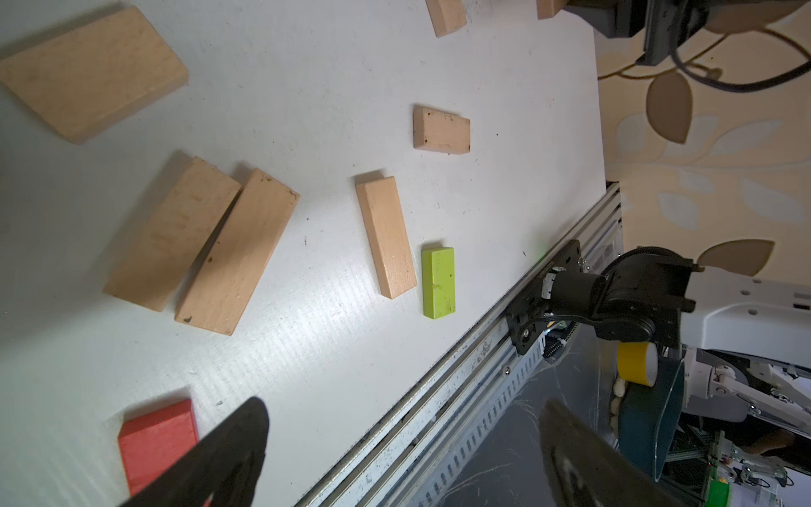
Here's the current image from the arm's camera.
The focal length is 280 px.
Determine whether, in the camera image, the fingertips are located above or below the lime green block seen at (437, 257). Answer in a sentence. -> In the camera image, the fingertips are below the lime green block seen at (437, 257).
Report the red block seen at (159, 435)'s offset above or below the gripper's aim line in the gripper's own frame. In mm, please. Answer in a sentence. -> Measured in the wrist cam image, the red block seen at (159, 435)'s vertical distance from the end effector's aim line is 57 mm down.
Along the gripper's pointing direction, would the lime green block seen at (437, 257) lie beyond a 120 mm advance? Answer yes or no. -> Yes.
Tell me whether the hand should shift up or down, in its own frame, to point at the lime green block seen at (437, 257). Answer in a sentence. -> In the gripper's frame, the vertical direction toward the lime green block seen at (437, 257) is down.
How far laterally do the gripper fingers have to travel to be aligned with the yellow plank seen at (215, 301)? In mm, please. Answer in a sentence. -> Compared with the fingertips, the yellow plank seen at (215, 301) sits off to the side by 103 mm to the left.
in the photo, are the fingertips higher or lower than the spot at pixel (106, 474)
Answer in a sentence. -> In the photo, the fingertips appear higher than the spot at pixel (106, 474).
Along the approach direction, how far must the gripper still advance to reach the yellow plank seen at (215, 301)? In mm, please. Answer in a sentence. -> The approach depth from the fingertips to the yellow plank seen at (215, 301) is about 65 mm.
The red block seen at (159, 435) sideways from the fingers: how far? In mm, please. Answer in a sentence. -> Measured sideways from the fingers, the position of the red block seen at (159, 435) is 126 mm to the left.
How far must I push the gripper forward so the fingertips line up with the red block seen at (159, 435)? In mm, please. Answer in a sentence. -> The red block seen at (159, 435) lies ahead of the gripper tips, along the gripper axis, by 27 mm.
